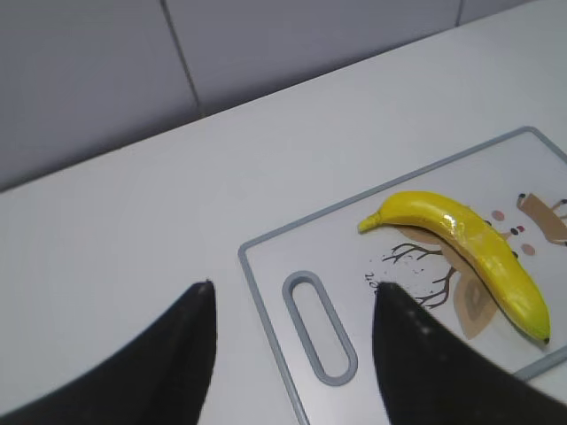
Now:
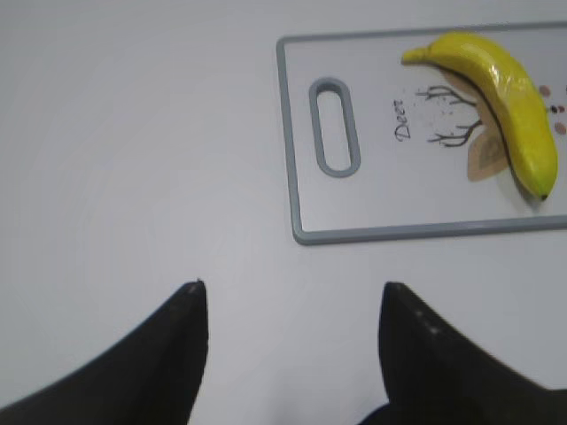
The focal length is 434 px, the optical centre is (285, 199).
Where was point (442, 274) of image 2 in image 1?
out of view
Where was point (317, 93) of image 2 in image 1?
[291, 290]
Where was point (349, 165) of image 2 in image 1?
[348, 364]
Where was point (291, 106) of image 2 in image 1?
[271, 315]
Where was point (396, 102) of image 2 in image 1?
[367, 276]
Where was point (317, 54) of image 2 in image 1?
[278, 249]
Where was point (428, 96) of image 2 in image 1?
[395, 259]
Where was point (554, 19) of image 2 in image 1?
[476, 139]
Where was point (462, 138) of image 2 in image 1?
[443, 293]
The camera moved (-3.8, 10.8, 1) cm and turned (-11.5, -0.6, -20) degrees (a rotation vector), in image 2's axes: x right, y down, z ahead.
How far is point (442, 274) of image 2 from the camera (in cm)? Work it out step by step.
Same point in image 1: out of view, so can't triangulate
Depth by eye ~ 35.3 cm
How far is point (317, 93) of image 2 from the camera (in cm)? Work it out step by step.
Same point in image 1: (291, 290)
Lens distortion: small
Without the rotation = (291, 290) rotated by (11.5, 0.6, 20) degrees = (279, 201)
Disparity in y = 201 - 93 = 108 px
Pixels from centre = 201 - 199 = 2 px
Depth = (focal length * move down - pixels from centre * move ahead) / disparity = (434 * 10.8 - 2 * 1) / 108 = (4687.2 - 2) / 108 = 4685.2 / 108 = 43.4 cm
